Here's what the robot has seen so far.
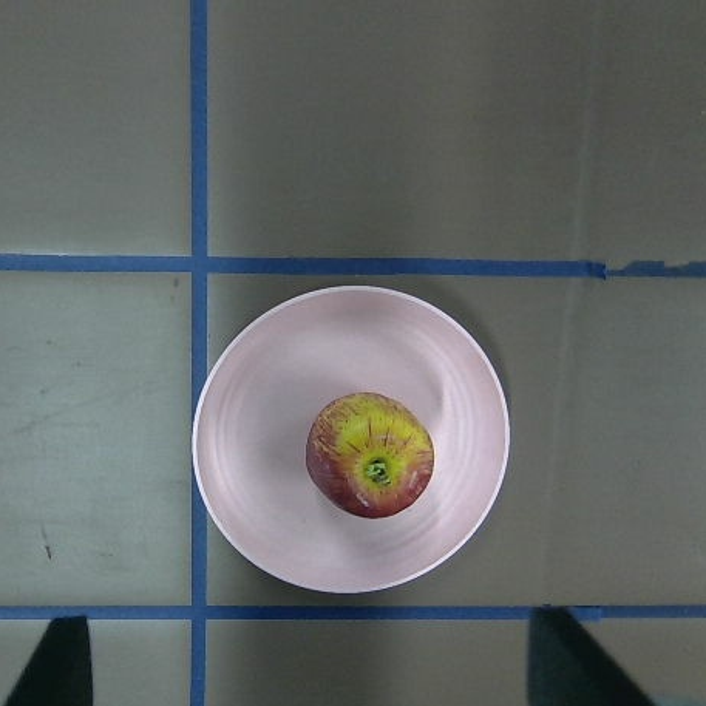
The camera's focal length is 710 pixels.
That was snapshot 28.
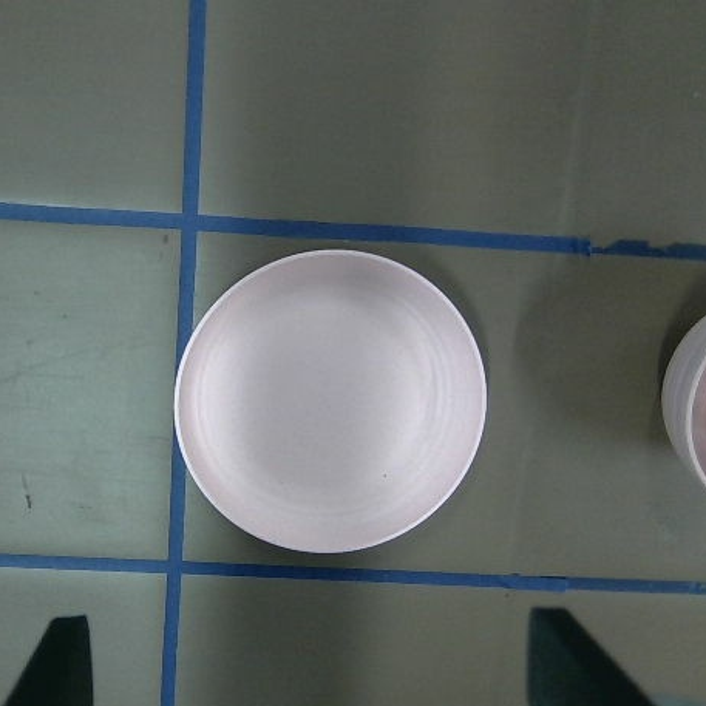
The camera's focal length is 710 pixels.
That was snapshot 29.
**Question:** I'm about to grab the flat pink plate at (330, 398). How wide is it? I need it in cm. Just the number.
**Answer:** 19.9

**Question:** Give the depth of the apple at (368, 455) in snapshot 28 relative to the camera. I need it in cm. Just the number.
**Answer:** 39.8

